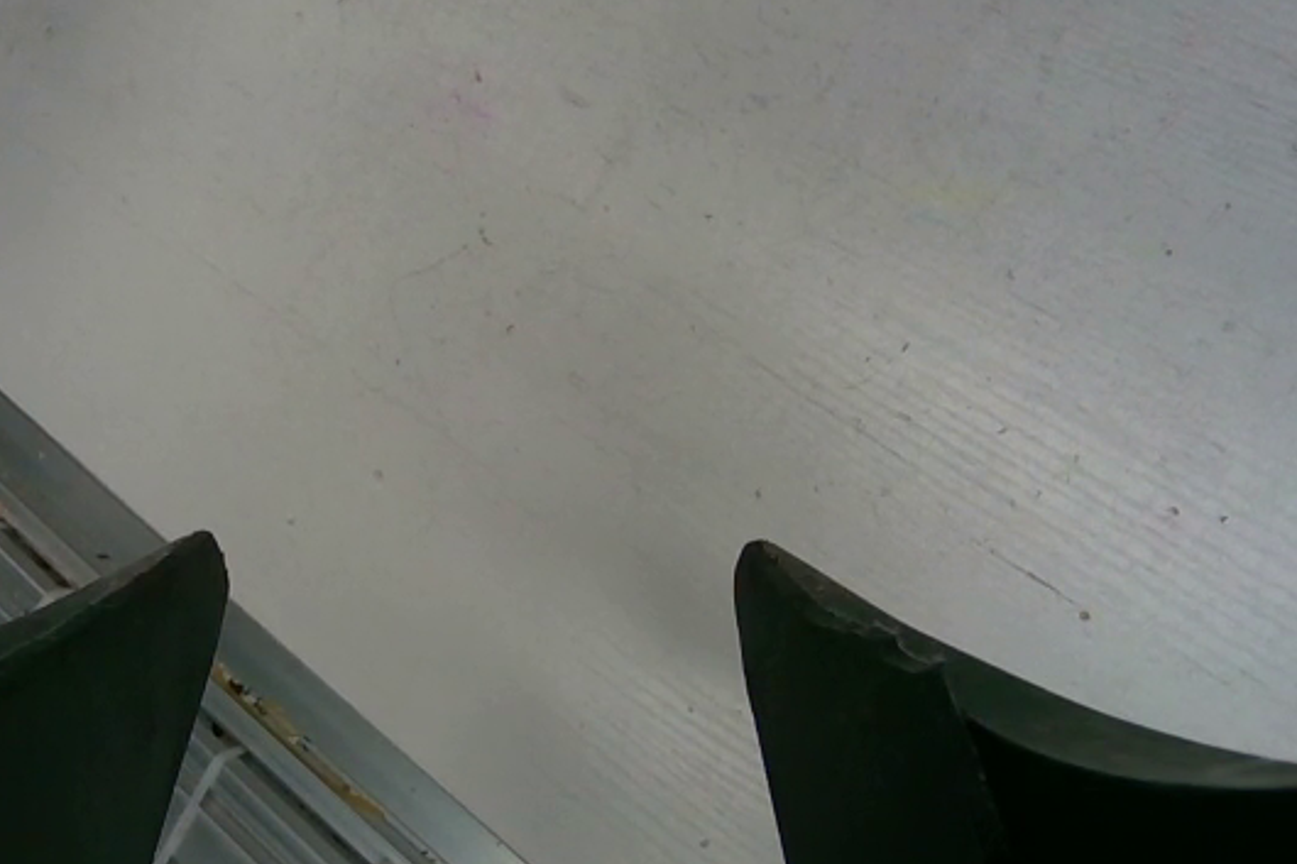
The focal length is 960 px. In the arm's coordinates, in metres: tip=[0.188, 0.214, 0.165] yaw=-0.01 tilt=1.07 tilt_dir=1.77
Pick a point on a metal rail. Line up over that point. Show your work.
Metal rail: at (28, 564)
Where the gripper would land: (674, 580)
Error right in the image: about -0.261 m
Error up in the image: about 0.004 m
Image right, in the arm's axes = (cos(yaw), sin(yaw)) = (cos(-0.01), sin(-0.01)) = (1.000, -0.010)
Image up, in the arm's axes = (-sin(yaw), cos(yaw)) = (0.010, 1.000)
Move = error right * image right + error up * image up = -0.261 * (1.000, -0.010) + 0.004 * (0.010, 1.000) = (-0.261, 0.007) m
Goal = tip + move = (0.188, 0.214) + (-0.261, 0.007) = (-0.073, 0.221) m
Distance to move = sqrt((-0.261)^2 + 0.007^2) = 0.261 m
Lined up to begin with (within 0.02 m)? 0.261 >= 0.02, so no
